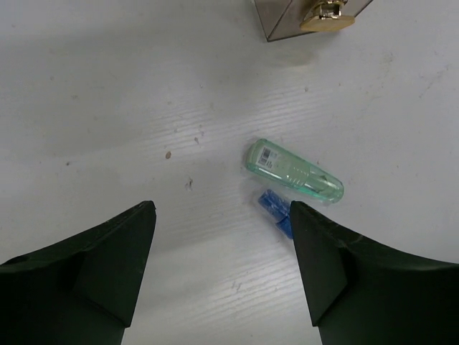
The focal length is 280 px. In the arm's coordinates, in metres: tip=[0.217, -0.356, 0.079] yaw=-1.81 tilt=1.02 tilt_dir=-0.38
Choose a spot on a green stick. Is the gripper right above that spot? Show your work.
Green stick: pixel (295, 171)
Where the gripper would land: (205, 207)
Error right in the image ≈ 0.069 m
Error up in the image ≈ 0.027 m
Image right, in the arm's axes = (cos(yaw), sin(yaw)) = (cos(-1.81), sin(-1.81)) = (-0.237, -0.972)
Image up, in the arm's axes = (-sin(yaw), cos(yaw)) = (0.972, -0.237)
Move = error right · image right + error up · image up = 0.069 · (-0.237, -0.972) + 0.027 · (0.972, -0.237) = (0.010, -0.073) m
Goal = tip + move = (0.217, -0.356) + (0.010, -0.073) = (0.227, -0.429) m
Length of the move = √(0.010² + (-0.073)²) = 0.074 m
Lined up (within 0.02 m)? 0.074 ≥ 0.02, so no
